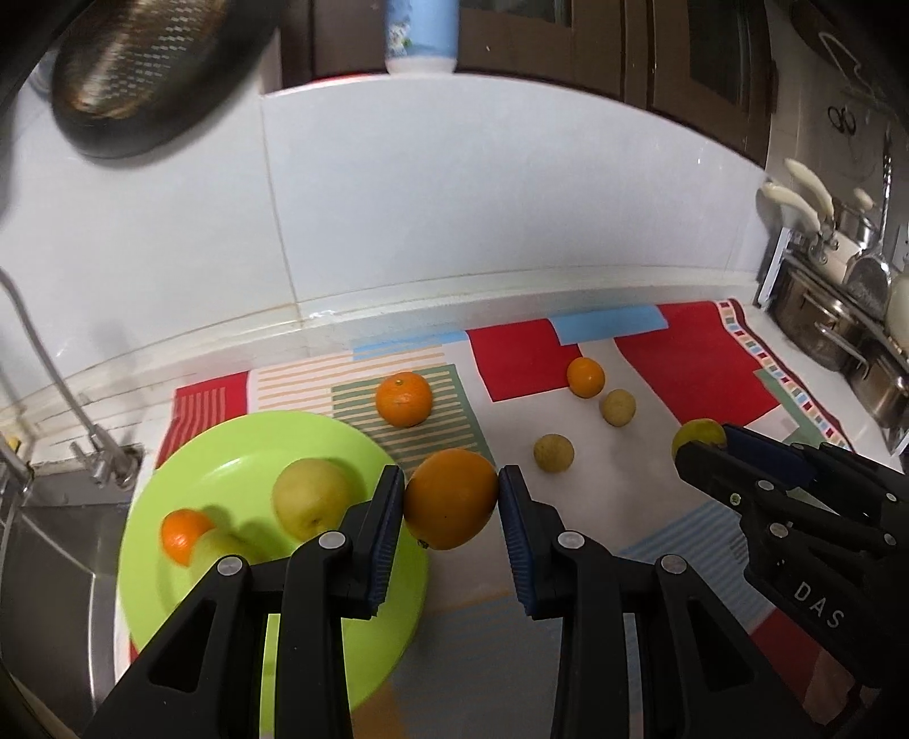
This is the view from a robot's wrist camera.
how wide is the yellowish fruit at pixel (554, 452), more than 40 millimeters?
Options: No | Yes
No
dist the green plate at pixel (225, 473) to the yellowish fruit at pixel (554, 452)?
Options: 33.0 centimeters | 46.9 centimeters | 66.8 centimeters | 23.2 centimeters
23.2 centimeters
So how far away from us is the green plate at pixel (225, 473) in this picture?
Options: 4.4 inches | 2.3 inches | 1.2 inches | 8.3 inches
8.3 inches
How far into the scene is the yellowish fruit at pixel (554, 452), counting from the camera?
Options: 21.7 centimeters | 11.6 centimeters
21.7 centimeters
